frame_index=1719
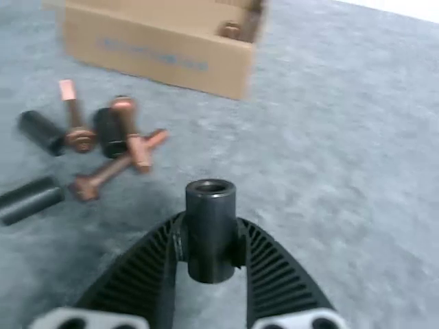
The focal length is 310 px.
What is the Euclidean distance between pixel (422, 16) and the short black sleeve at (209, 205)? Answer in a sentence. The distance from pixel (422, 16) to the short black sleeve at (209, 205) is 40.2cm.
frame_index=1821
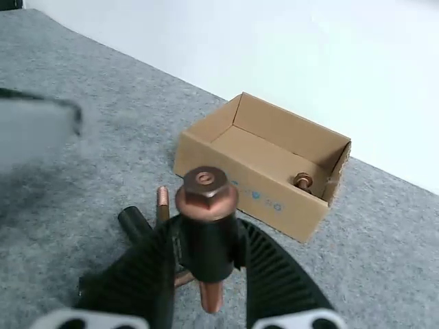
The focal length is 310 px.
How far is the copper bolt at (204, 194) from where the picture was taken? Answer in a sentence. In camera coordinates, the copper bolt at (204, 194) has a depth of 9.1cm.
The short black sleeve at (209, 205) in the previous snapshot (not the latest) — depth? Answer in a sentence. The short black sleeve at (209, 205) in the previous snapshot (not the latest) appears at a camera distance of 11.0cm.
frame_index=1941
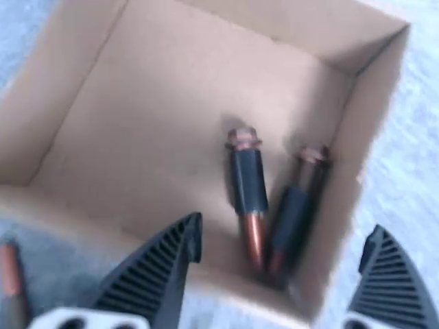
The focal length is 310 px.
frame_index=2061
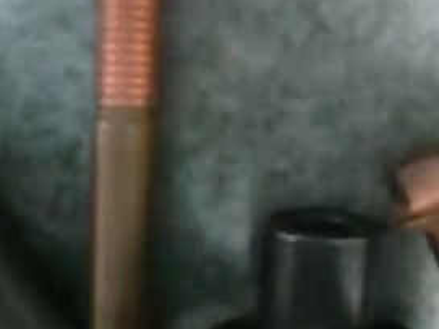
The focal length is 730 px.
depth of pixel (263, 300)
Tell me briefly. Looking through the camera, pixel (263, 300) is about 10.5cm away.
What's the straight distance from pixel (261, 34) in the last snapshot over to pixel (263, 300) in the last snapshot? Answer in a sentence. The straight-line distance between pixel (261, 34) in the last snapshot and pixel (263, 300) in the last snapshot is 3.9cm.
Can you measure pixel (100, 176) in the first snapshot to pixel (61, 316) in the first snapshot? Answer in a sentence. The distance of pixel (100, 176) in the first snapshot from pixel (61, 316) in the first snapshot is about 13.5cm.
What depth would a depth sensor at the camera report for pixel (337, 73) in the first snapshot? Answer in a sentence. The z-distance from the camera to pixel (337, 73) in the first snapshot is 29.2cm.
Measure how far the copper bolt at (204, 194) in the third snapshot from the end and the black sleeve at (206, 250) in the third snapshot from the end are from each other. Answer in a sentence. The actual distance between the copper bolt at (204, 194) in the third snapshot from the end and the black sleeve at (206, 250) in the third snapshot from the end is close to 2.6cm.
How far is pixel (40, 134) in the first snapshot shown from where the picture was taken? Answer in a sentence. The camera sees pixel (40, 134) in the first snapshot shown at a depth of 20.1cm.
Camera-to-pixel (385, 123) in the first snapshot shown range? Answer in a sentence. The depth of pixel (385, 123) in the first snapshot shown is 25.9cm.
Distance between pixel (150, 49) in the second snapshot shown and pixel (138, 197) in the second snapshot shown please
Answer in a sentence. The real-world distance between pixel (150, 49) in the second snapshot shown and pixel (138, 197) in the second snapshot shown is approximately 34.0cm.
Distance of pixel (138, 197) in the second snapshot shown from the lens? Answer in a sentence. Pixel (138, 197) in the second snapshot shown lies at roughly 28.3cm from the camera.
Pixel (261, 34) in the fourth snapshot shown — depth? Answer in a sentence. Measured from the camera, pixel (261, 34) in the fourth snapshot shown is 11.0cm away.
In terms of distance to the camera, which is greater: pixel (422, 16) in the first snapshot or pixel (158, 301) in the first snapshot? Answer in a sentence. Of pixel (422, 16) in the first snapshot and pixel (158, 301) in the first snapshot, the camera is farther from pixel (422, 16) in the first snapshot.
